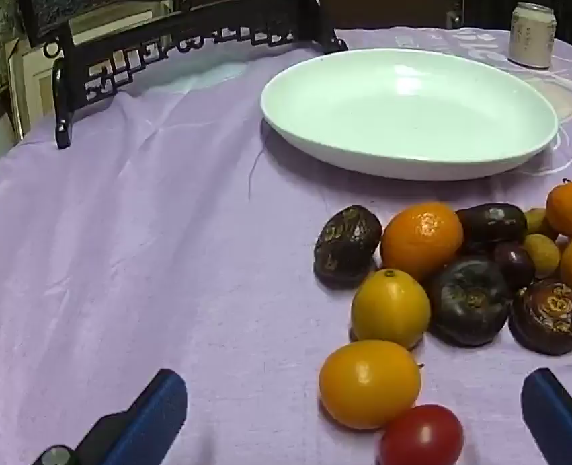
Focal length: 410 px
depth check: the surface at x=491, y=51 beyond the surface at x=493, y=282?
Yes
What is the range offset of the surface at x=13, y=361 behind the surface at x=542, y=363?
0.042m
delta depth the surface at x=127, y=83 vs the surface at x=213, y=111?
0.076m
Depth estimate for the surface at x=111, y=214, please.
0.297m
